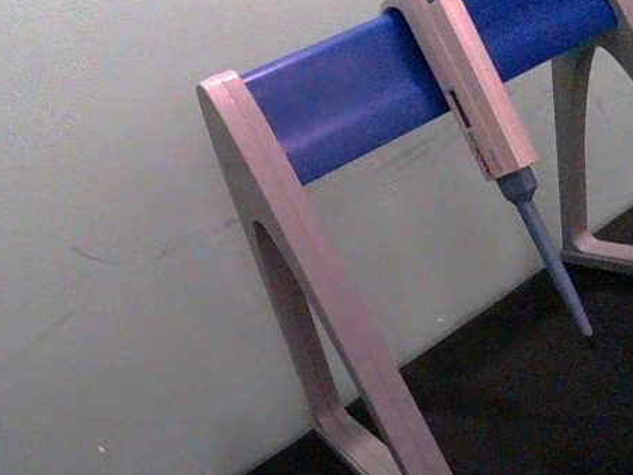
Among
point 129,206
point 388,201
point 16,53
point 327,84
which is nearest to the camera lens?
point 327,84

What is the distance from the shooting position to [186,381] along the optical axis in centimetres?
41.2

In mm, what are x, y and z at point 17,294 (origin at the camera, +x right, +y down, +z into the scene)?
(-196, 38, 350)

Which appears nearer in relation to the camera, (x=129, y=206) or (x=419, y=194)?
(x=129, y=206)

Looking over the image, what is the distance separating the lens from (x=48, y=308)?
1.182 feet

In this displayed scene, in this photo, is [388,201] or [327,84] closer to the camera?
[327,84]

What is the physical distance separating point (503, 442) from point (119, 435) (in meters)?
0.27

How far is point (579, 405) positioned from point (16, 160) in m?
0.34

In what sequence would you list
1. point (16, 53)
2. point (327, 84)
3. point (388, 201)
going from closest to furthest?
point (327, 84) < point (16, 53) < point (388, 201)

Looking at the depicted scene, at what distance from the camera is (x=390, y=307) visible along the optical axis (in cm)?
45.6

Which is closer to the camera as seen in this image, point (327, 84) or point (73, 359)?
point (327, 84)

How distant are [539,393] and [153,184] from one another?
10.38 inches

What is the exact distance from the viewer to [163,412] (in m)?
0.41

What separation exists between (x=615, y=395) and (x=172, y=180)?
28.3cm

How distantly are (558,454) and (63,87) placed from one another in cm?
33.3

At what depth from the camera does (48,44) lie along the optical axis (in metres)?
0.31

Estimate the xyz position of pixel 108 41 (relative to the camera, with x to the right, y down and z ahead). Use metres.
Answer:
(-0.130, -0.122, 0.328)

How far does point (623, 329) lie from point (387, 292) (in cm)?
17.5

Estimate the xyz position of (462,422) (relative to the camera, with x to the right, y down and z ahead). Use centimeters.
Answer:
(7.9, 10.0, 31.0)

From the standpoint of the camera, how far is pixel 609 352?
0.31 meters

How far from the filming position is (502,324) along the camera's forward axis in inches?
15.64

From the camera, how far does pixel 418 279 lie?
46.1cm

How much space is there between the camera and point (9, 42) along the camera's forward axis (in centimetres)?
30.6
